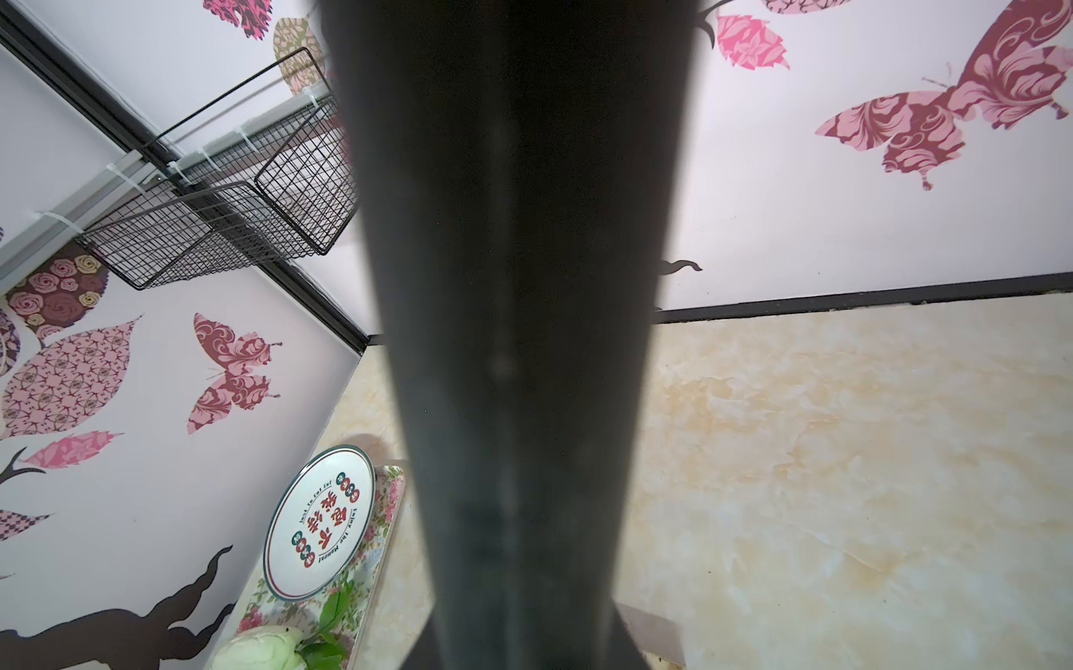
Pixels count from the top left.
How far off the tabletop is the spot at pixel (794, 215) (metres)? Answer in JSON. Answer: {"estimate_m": 0.105}
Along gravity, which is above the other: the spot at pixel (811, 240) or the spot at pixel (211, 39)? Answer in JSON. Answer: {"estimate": "spot at pixel (211, 39)"}
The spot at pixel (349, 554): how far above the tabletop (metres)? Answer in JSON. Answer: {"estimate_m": 0.026}
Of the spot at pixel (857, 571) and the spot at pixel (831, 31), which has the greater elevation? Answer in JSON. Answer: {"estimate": "spot at pixel (831, 31)"}
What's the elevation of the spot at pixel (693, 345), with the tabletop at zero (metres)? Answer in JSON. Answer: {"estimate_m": 0.000}
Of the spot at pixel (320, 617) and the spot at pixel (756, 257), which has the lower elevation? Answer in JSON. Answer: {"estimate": "spot at pixel (320, 617)"}
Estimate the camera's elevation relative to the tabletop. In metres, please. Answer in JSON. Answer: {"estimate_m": 0.471}
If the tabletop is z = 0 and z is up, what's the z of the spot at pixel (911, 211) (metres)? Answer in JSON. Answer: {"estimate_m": 0.081}
